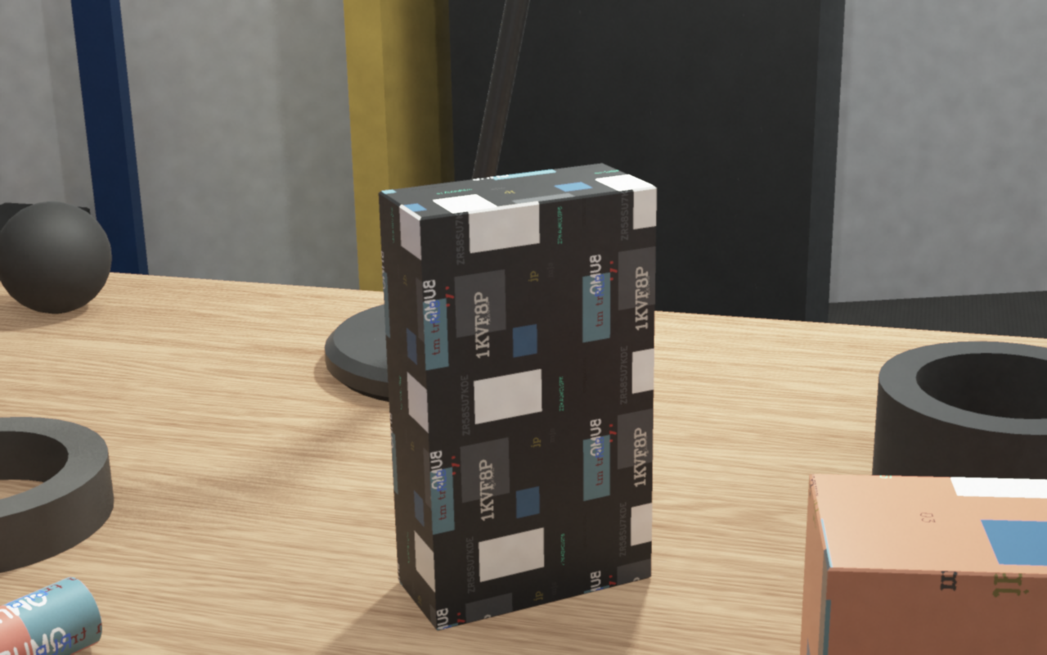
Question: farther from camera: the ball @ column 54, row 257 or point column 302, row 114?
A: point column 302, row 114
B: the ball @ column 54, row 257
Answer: A

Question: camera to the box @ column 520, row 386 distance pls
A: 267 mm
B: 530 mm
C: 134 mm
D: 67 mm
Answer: B

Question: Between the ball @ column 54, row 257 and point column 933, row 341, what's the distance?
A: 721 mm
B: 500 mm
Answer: B

